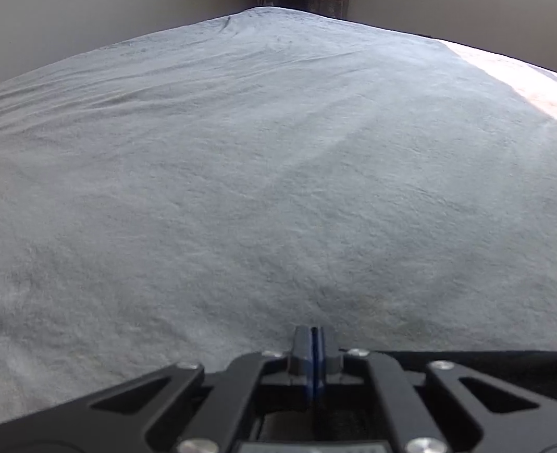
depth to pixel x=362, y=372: 9.9cm
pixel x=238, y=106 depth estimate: 40.4cm
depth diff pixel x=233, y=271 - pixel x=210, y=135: -14.3cm
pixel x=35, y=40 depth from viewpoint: 110.2cm
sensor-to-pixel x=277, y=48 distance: 71.3cm
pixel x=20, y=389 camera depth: 12.9cm
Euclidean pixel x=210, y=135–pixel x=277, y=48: 46.8cm
